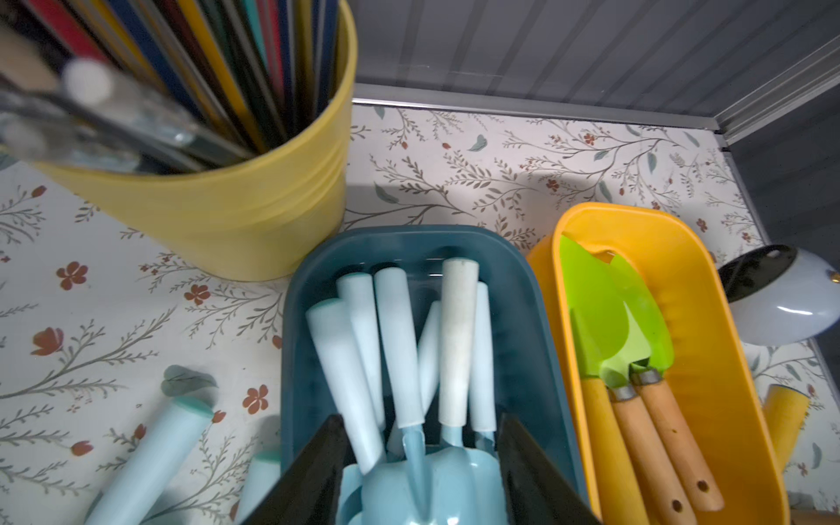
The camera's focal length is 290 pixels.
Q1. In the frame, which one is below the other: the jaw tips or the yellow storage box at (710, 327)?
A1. the jaw tips

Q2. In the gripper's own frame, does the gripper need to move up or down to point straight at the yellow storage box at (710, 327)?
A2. down

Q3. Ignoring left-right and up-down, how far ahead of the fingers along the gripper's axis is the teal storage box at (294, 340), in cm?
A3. 6cm

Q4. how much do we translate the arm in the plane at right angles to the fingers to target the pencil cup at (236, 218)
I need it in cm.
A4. 6cm to the left / 6cm up

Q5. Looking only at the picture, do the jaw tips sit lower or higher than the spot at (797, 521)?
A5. higher

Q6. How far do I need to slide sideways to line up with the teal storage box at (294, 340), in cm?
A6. 7cm to the left

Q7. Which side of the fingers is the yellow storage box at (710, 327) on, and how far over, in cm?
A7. 25cm to the right

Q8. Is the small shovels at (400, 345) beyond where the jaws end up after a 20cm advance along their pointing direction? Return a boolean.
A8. false

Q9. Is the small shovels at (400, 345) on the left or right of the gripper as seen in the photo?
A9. left

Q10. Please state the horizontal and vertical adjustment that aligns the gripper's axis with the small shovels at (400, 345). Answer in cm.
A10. 1cm to the left / 5cm down

